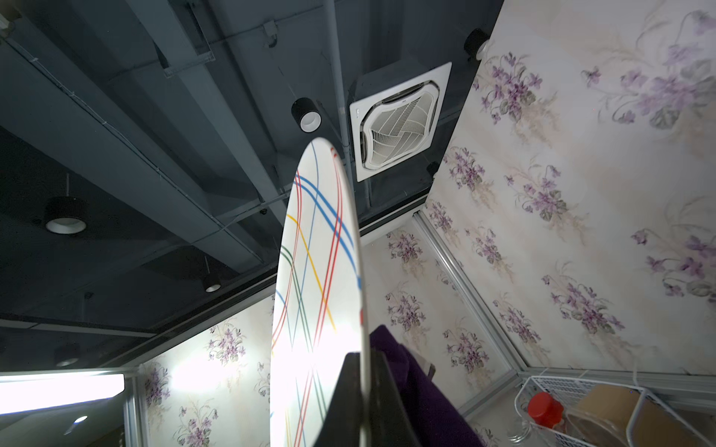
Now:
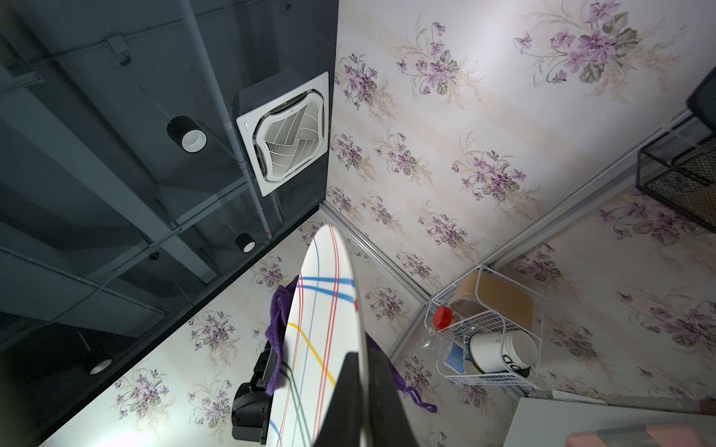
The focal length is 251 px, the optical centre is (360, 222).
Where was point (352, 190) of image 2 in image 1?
[458, 212]
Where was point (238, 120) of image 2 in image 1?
[352, 106]
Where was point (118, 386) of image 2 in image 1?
[212, 331]
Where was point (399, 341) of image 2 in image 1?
[475, 404]
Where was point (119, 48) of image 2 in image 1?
[270, 32]
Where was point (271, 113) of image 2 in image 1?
[383, 102]
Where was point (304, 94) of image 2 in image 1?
[421, 85]
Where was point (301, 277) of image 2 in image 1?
moved
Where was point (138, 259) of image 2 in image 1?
[252, 212]
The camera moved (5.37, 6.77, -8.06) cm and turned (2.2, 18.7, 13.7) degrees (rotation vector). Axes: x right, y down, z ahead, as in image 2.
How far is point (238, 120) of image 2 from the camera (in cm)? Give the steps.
Same point in image 1: (352, 106)
Lens distortion: small, but non-square pixels can throw off triangulation
Depth by eye ≈ 180.2 cm
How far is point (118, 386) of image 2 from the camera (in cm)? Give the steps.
Same point in image 1: (212, 331)
Lens distortion: small, but non-square pixels can throw off triangulation
Depth by eye ≈ 69.1 cm
